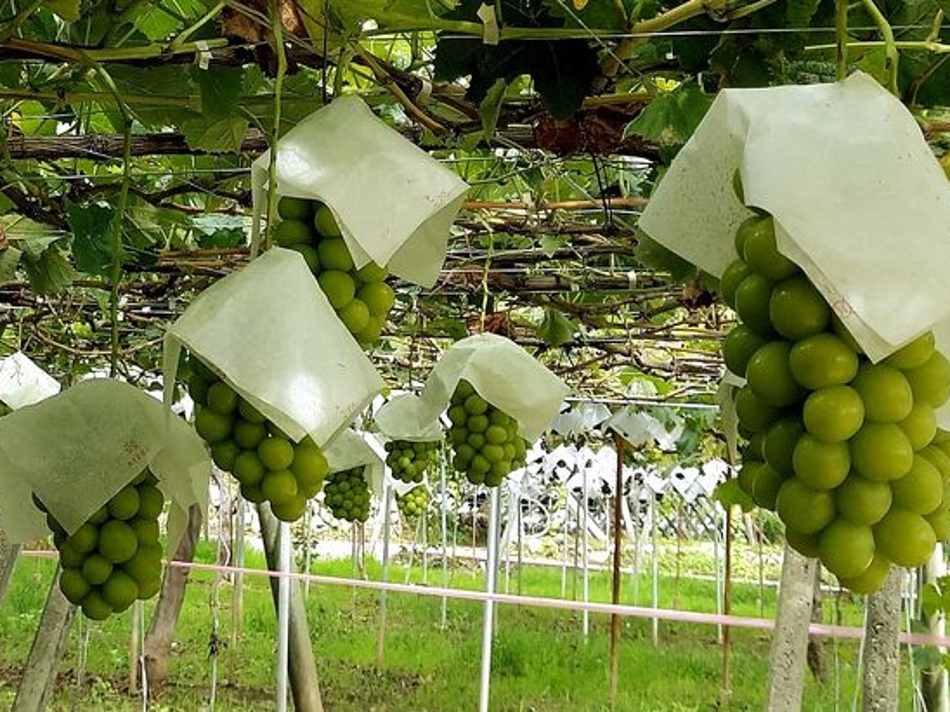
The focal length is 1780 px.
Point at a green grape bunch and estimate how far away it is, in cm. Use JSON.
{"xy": [838, 423], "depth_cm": 85.3}
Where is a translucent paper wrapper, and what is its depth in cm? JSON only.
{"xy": [836, 212], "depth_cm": 85.3}
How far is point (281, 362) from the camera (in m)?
1.002
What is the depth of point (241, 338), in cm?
101.1
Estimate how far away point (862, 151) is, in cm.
87.7
